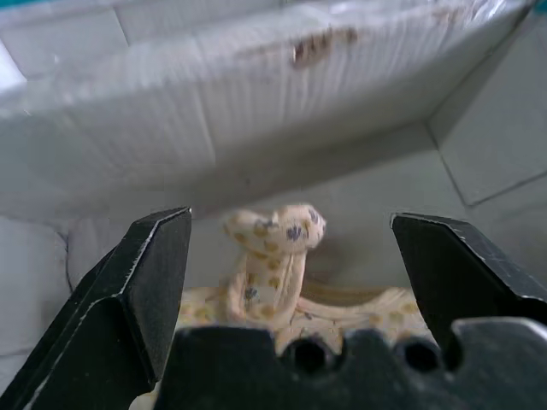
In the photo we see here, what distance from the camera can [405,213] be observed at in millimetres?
101

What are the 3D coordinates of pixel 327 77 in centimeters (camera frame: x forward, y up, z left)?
(13.1, 4.9, -2.3)

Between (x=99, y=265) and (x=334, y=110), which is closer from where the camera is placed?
(x=99, y=265)

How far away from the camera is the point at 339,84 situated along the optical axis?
13.7 centimetres

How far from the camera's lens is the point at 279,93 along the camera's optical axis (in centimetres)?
13.1

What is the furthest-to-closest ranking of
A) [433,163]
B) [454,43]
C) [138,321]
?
[433,163], [454,43], [138,321]

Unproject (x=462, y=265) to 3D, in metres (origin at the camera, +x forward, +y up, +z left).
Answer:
(0.070, -0.013, -0.040)

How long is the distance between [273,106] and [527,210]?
134mm

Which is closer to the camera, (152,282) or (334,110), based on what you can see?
(152,282)

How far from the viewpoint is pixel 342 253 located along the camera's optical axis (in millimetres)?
192

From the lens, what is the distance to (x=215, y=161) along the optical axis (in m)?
0.163

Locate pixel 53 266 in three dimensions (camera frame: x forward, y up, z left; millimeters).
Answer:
(183, -34, 118)

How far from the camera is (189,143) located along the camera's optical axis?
144mm

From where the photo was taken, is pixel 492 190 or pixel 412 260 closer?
pixel 412 260

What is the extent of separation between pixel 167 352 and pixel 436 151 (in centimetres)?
19.4

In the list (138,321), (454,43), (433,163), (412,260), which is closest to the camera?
(138,321)

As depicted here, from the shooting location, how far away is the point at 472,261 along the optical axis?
0.067m

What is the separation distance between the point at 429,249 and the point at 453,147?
13.7 cm

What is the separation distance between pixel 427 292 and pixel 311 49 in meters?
0.087

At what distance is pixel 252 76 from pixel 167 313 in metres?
0.085

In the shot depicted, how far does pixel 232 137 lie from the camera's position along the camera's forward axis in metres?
0.149

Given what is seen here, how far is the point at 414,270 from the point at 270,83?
8.1cm

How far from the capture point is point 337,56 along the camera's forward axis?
0.123 metres
